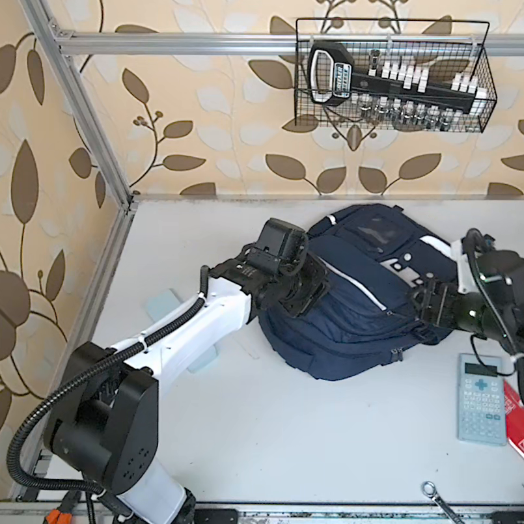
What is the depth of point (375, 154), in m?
1.16
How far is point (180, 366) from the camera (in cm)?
52.1
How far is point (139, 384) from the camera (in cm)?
45.5
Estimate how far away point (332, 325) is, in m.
0.84
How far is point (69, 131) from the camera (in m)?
1.06
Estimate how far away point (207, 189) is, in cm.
125.1
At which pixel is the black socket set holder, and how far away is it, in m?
(333, 77), 0.876 m
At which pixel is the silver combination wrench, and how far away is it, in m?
(429, 489), 0.800 m
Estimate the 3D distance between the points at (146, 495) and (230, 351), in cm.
40.2
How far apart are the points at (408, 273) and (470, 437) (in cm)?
32.6
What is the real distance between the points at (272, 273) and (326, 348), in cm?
23.2
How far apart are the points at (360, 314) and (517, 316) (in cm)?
30.0
